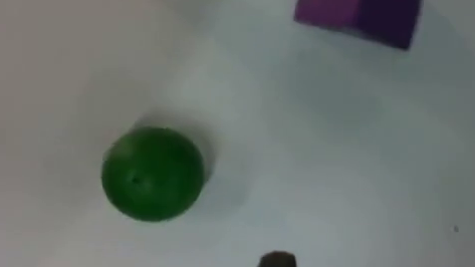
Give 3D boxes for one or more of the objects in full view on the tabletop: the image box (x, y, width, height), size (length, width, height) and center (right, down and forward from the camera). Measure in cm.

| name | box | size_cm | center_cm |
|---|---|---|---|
| green ball | [101, 126, 105, 96] | [4.1, 4.0, 3.9] | [-3.4, 1.8, 28.4] |

